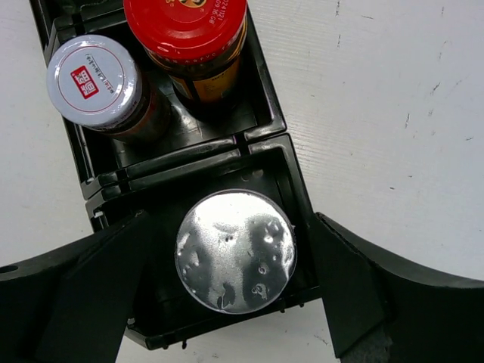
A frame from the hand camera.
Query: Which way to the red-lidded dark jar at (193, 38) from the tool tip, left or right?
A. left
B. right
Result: A
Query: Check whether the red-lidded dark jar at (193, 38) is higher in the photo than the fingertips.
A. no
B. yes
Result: B
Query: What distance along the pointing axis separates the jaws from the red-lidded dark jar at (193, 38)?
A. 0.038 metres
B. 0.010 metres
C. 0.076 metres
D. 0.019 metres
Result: C
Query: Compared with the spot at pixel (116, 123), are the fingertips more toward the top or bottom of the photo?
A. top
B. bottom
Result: B
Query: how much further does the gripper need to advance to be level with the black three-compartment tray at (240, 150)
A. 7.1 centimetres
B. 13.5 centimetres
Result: A
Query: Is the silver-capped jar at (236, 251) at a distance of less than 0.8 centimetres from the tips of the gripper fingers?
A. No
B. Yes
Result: A
